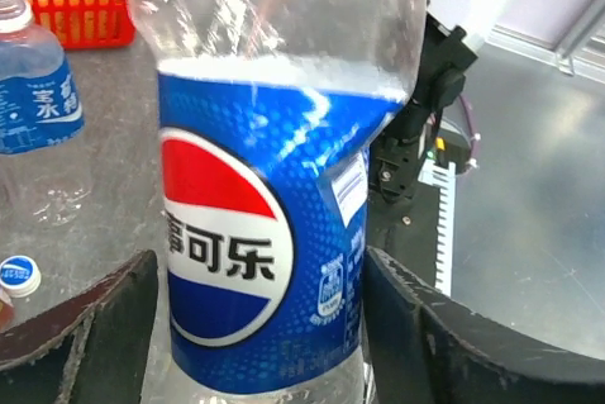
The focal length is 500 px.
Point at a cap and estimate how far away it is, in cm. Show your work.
Location: (18, 272)
Endpoints: (7, 258), (30, 293)
Size in the image = √((30 − 7)² + (293 − 258)²) = 42 px
True size ≈ 3.3 cm
Distance = focal length × true size ÷ size in the image = 500 × 3.3 ÷ 42 = 39.3 cm
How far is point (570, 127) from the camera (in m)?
0.66
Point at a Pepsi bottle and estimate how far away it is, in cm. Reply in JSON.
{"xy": [276, 4], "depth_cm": 9.9}
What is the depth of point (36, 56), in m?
0.31
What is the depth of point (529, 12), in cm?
73.6
